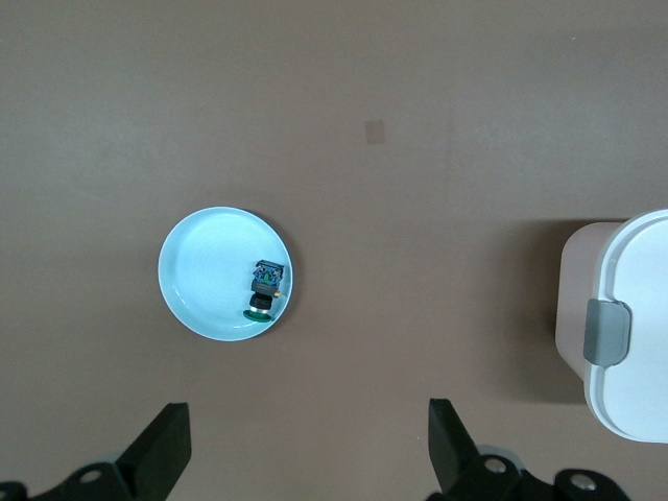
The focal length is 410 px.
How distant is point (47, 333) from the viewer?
0.593 m

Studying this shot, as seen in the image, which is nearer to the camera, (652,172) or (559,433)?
(652,172)

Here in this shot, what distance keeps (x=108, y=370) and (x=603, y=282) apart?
0.648 meters

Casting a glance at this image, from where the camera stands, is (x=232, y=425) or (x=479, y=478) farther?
(x=232, y=425)

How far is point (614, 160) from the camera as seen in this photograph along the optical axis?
19.79 inches

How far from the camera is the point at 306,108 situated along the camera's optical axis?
1.701 ft

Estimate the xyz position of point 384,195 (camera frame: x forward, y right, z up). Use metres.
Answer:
(0.529, 0.062, 0.077)

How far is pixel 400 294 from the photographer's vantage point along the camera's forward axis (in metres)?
0.548

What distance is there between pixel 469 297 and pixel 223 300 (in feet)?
1.104

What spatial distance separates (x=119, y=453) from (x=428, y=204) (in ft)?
1.945

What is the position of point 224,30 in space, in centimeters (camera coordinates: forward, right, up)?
(51.1, -14.3, 28.5)

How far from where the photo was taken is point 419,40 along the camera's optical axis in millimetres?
497

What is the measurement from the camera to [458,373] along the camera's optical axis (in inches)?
22.01

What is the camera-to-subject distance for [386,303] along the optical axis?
551 millimetres

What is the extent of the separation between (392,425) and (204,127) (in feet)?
1.597

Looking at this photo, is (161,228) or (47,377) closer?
(161,228)

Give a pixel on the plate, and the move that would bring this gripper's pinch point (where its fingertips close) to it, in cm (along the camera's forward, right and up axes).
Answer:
(193,271), offset (39.8, -18.9, 3.9)

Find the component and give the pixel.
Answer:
[263, 289]

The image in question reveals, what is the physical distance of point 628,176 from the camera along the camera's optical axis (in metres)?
0.504
